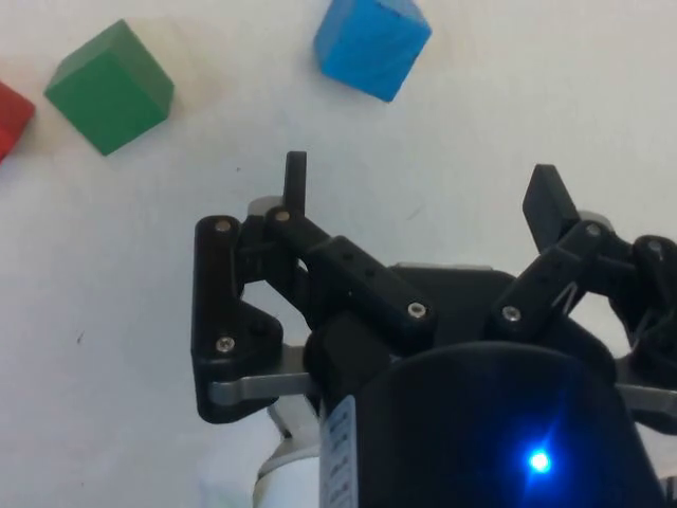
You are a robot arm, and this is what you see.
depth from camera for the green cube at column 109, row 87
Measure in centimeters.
36.7 centimeters
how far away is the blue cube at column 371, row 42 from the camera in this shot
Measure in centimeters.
36.6 centimeters
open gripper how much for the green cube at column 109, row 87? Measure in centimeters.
6.6 centimeters
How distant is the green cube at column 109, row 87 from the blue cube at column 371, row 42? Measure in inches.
5.9 inches
